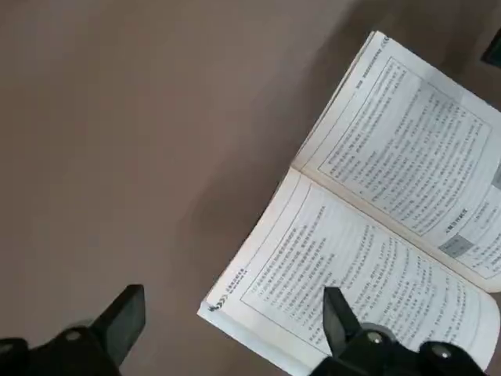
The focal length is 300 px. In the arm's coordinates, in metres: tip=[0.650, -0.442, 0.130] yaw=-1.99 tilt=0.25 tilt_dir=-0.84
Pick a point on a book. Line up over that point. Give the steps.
Book: at (383, 211)
Going straight down, the gripper lands at: (231, 265)
Error right in the image ~ 0.143 m
Error up in the image ~ 0.046 m
Image right, in the arm's axes = (cos(yaw), sin(yaw)) = (cos(-1.99), sin(-1.99)) = (-0.407, -0.913)
Image up, in the arm's axes = (-sin(yaw), cos(yaw)) = (0.913, -0.407)
Move = error right * image right + error up * image up = 0.143 * (-0.407, -0.913) + 0.046 * (0.913, -0.407) = (-0.016, -0.149) m
Goal = tip + move = (0.650, -0.442) + (-0.016, -0.149) = (0.634, -0.591) m
Distance to move = sqrt((-0.016)**2 + (-0.149)**2) = 0.150 m
Lined up already (within 0.02 m)? 0.150 >= 0.02, so no
